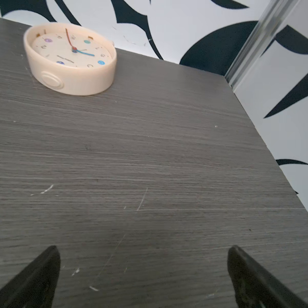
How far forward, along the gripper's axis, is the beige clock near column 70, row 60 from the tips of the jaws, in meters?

0.190

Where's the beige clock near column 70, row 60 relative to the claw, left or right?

left

